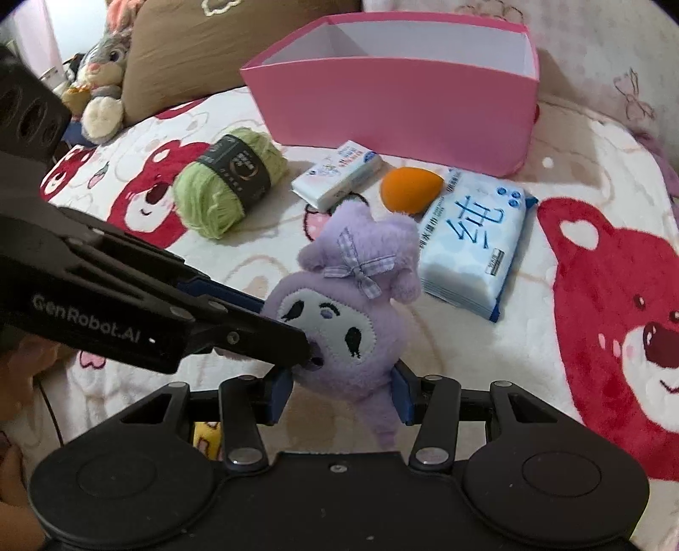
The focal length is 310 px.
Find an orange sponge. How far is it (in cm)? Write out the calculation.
Pixel: (409, 187)
Edge pixels: (380, 183), (437, 197)
Size in pixels = sqrt((437 - 380)^2 + (197 - 183)^2) = 59 px
Real size: about 4.7 cm
Depth = focal length * real size / size in pixels = 310 * 4.7 / 59 = 24.7 cm
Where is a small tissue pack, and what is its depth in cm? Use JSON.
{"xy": [340, 173], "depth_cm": 27.4}
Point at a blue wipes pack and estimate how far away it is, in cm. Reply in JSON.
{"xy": [471, 246], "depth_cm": 20.8}
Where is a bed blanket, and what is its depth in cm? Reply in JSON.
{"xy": [531, 339], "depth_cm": 17.5}
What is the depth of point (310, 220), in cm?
27.7
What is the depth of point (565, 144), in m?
0.250
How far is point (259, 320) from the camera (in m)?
0.123
